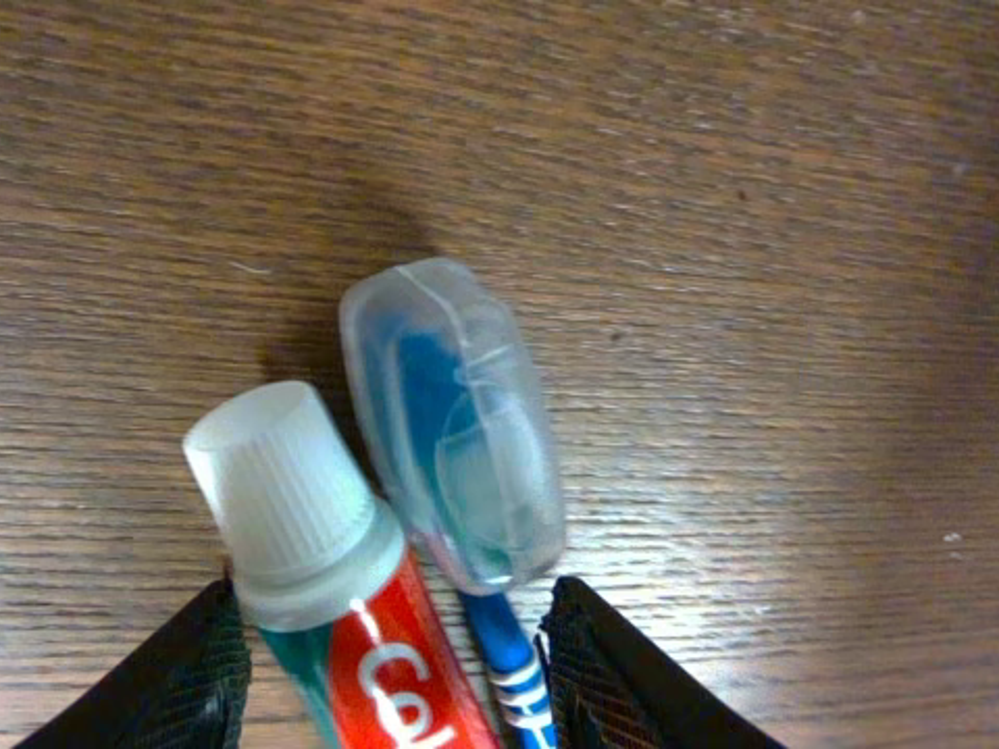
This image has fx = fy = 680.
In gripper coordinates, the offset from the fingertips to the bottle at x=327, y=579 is 0.8 cm to the left, 1.5 cm up and 0.9 cm back.
